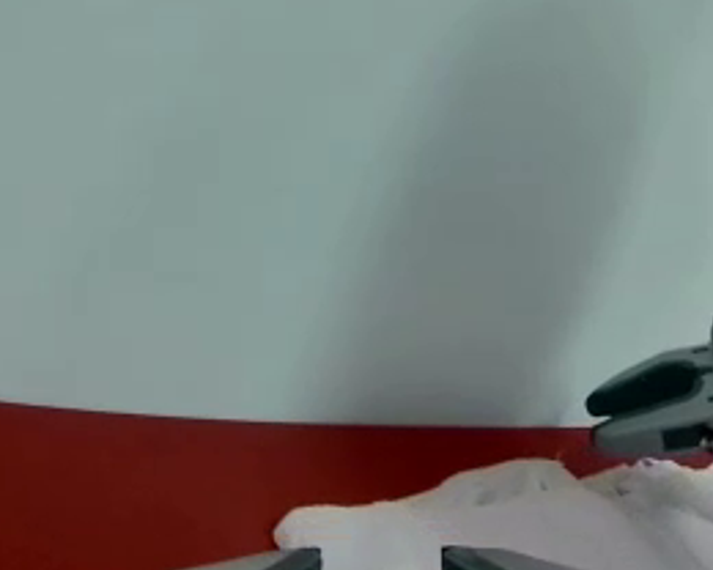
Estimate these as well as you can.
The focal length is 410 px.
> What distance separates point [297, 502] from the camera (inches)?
7.8
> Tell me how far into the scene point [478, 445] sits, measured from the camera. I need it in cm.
31.3
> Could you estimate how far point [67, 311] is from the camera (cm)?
19.0
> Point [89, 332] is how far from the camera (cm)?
19.8
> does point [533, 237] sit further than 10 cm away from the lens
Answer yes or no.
Yes.
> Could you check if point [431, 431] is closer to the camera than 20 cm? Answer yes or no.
No.
